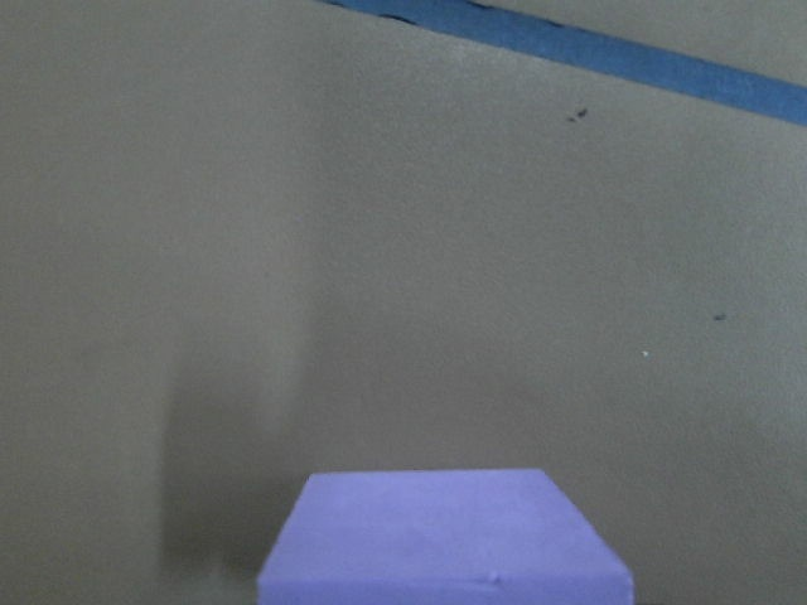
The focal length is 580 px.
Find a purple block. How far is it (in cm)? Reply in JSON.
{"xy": [410, 536], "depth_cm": 11.0}
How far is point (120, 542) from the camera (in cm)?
15.3
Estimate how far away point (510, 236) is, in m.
0.15
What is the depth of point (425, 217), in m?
0.15
